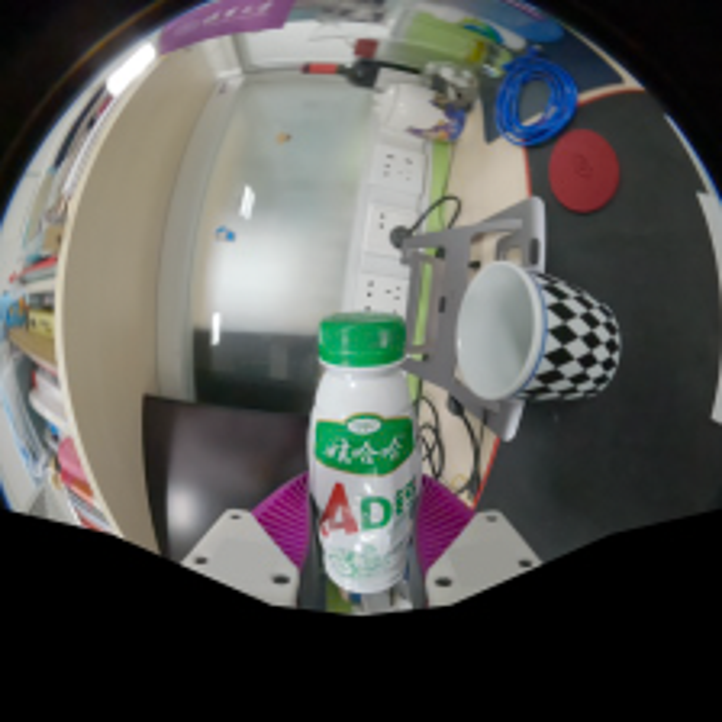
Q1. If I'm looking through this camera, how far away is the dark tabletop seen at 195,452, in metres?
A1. 0.367 metres

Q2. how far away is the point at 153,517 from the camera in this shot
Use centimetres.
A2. 32.7 centimetres

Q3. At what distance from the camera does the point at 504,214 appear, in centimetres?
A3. 23.8 centimetres

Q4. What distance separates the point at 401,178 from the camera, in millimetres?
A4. 384 millimetres

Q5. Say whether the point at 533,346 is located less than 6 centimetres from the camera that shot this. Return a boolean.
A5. false

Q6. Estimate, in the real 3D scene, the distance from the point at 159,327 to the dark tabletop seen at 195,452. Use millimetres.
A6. 222 millimetres

